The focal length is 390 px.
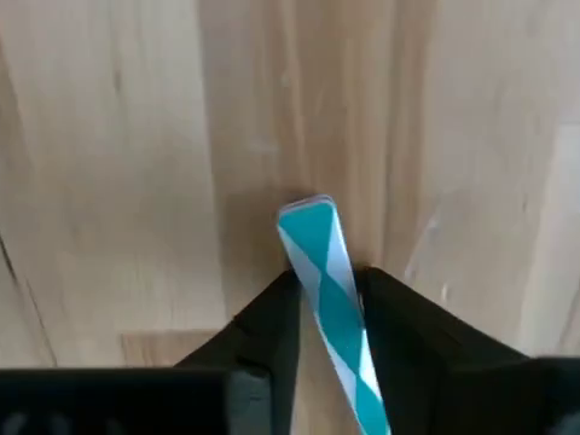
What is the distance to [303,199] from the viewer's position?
4.13 inches

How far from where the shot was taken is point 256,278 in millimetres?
112

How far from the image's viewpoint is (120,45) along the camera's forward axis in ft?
0.301

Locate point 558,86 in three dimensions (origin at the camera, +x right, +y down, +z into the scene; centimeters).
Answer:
(6.8, -3.3, 9.8)

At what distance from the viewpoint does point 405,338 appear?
7.3 cm

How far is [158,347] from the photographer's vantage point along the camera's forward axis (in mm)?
118

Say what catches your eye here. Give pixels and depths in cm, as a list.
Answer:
- teal-striped utensil handle (326,284): 9.8 cm

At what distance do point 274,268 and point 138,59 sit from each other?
0.063 meters

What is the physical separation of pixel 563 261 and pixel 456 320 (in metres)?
0.065

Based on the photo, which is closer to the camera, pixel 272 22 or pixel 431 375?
pixel 431 375

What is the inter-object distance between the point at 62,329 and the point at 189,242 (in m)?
0.047

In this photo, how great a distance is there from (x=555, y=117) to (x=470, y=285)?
51 millimetres

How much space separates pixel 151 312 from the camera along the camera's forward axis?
0.374ft

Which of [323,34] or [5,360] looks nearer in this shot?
[323,34]

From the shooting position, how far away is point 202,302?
11.4 cm

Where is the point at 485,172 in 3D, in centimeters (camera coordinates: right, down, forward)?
(5.2, -1.2, 10.4)

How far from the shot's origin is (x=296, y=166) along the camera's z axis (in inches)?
4.02

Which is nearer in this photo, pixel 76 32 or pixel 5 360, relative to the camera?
pixel 76 32
